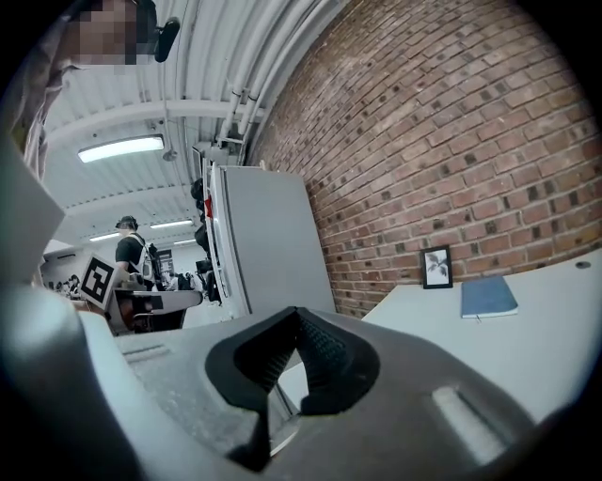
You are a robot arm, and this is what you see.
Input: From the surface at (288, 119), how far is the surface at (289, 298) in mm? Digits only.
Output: 1368
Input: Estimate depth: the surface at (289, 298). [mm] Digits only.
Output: 676
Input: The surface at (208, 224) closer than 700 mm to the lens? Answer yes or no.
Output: No
